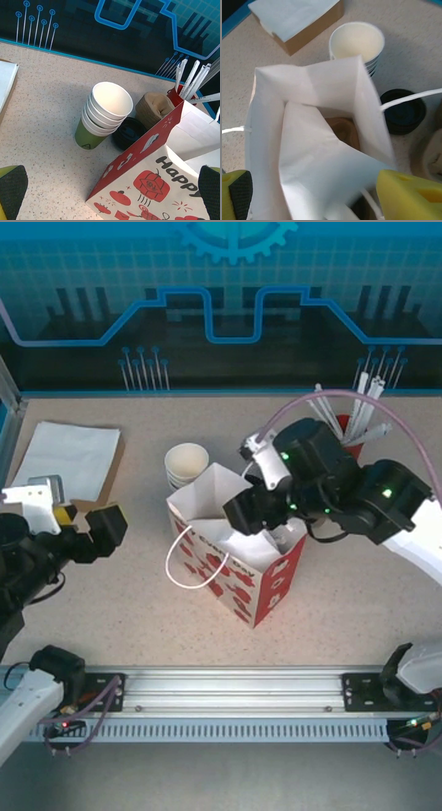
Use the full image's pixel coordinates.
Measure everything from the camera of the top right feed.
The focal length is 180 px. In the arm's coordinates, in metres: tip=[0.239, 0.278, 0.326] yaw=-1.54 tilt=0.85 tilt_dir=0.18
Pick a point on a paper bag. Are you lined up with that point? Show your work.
Paper bag: pixel (300, 82)
Going straight down, the gripper lands at: (338, 181)
Gap right in the picture ≈ -0.030 m
Gap up in the picture ≈ 0.115 m
Picture right, in the arm's axes = (cos(yaw), sin(yaw)) = (cos(-1.54), sin(-1.54)) = (0.031, -1.000)
Picture up, in the arm's axes = (-sin(yaw), cos(yaw)) = (1.000, 0.031)
Move = gap right × picture right + gap up × picture up = -0.030 × (0.031, -1.000) + 0.115 × (1.000, 0.031) = (0.114, 0.034) m
New position = tip + move = (0.239, 0.278) + (0.114, 0.034) = (0.353, 0.312) m
Length of the move = √(0.114² + 0.034²) = 0.119 m
Lined up (within 0.02 m)? 0.119 ≥ 0.02, so no
